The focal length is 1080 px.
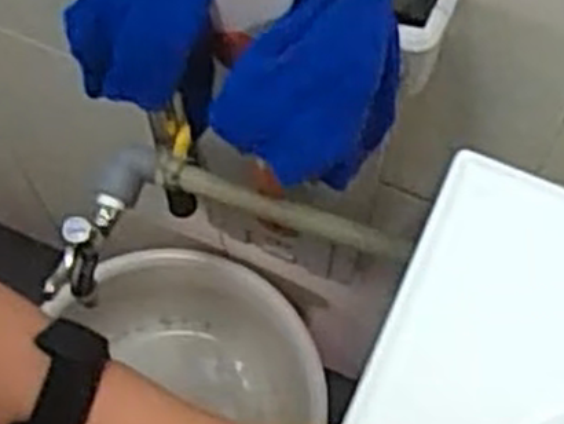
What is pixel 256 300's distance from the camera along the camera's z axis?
1201 mm

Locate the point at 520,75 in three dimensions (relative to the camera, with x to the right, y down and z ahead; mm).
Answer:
(130, -75, 585)

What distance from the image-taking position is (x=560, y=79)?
572mm

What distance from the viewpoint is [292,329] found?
119.2 centimetres

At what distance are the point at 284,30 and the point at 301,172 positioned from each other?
0.084 m

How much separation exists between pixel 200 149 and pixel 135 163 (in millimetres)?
52

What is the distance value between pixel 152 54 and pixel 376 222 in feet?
1.063

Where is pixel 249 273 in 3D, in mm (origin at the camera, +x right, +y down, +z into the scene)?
(-36, 67, 1197)

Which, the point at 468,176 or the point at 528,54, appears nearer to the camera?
the point at 468,176

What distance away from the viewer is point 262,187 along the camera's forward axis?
0.836 m

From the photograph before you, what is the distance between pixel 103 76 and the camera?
55.9 cm

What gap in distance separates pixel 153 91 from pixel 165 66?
1.8 centimetres

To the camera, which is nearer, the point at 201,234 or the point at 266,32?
the point at 266,32

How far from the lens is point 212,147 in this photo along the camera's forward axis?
0.830 meters

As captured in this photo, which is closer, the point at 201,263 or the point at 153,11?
the point at 153,11

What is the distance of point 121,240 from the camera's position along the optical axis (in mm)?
1154

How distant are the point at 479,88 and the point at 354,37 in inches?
6.47

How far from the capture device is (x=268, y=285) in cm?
119.3

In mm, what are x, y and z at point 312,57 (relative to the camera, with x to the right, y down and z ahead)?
(14, -69, 482)

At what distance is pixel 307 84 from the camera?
1.627 ft

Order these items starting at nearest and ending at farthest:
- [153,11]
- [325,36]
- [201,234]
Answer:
[325,36] < [153,11] < [201,234]

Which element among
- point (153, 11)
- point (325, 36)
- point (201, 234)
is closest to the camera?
point (325, 36)

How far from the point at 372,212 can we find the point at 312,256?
0.181 m
